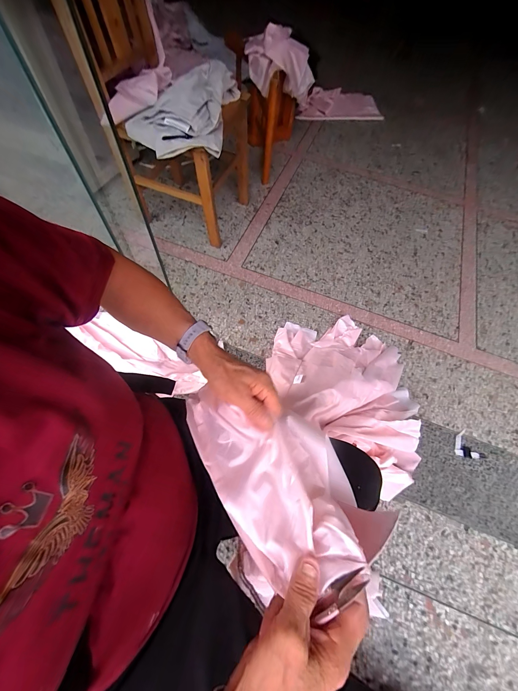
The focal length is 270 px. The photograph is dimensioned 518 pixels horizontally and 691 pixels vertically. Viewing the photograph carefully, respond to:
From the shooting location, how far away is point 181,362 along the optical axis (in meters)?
0.890

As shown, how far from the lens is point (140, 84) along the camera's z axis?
2.763ft

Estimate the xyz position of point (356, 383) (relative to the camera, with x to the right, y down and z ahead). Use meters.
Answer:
(0.289, 0.113, 0.793)

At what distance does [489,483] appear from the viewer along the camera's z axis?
2.637 feet

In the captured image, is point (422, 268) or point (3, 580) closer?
point (3, 580)

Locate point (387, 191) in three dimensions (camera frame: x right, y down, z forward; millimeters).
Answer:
(651, -783, 1360)

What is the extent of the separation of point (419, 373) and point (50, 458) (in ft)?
3.455

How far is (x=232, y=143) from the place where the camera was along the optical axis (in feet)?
3.661

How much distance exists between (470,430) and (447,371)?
208 mm

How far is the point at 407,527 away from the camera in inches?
29.35

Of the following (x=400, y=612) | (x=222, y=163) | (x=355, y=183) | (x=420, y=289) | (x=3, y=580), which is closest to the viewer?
(x=3, y=580)

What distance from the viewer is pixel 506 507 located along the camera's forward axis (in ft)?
2.548

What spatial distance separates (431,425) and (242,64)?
1.764 meters

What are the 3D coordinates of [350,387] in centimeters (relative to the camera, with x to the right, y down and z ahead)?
(26.8, 12.1, 78.0)

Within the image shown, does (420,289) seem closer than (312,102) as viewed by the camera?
Yes

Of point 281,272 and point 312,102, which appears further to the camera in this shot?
point 312,102

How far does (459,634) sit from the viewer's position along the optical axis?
65.0 centimetres

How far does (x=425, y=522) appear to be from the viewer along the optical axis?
754mm

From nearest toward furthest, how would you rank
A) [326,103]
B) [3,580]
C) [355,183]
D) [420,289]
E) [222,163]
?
1. [3,580]
2. [420,289]
3. [222,163]
4. [355,183]
5. [326,103]

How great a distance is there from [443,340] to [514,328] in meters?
0.294

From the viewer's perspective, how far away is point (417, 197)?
4.450 ft

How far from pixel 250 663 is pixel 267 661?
15 mm

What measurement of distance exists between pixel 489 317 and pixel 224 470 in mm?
1242
